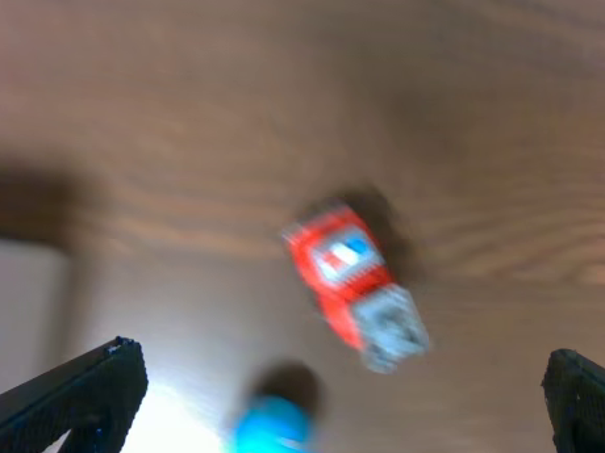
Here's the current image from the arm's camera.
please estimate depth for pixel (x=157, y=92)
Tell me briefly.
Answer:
356 millimeters.
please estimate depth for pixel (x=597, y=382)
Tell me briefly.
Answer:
72 millimeters.
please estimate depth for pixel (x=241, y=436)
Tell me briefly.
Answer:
293 millimeters.
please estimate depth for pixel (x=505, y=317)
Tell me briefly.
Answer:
349 millimeters.
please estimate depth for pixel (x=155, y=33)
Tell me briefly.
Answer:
359 millimeters.
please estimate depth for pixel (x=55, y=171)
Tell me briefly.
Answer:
350 millimeters.
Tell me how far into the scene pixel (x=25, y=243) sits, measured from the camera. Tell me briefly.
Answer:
345 millimeters or so.
